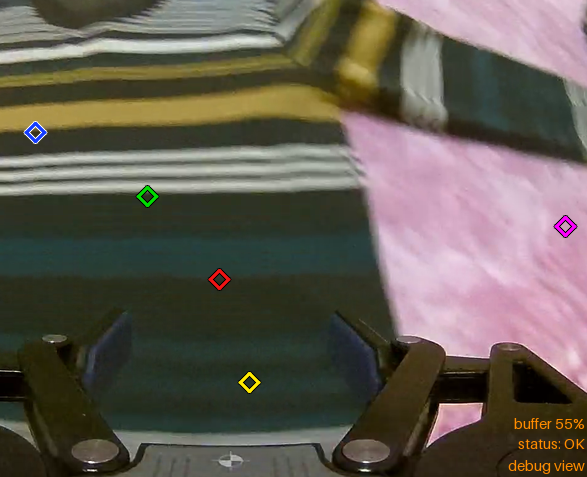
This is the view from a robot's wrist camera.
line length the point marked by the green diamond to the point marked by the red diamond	8 centimeters
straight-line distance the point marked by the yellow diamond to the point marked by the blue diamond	26 centimeters
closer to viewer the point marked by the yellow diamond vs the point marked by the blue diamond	the point marked by the yellow diamond
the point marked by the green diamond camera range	31 centimeters
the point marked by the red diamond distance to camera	30 centimeters
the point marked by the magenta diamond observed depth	36 centimeters
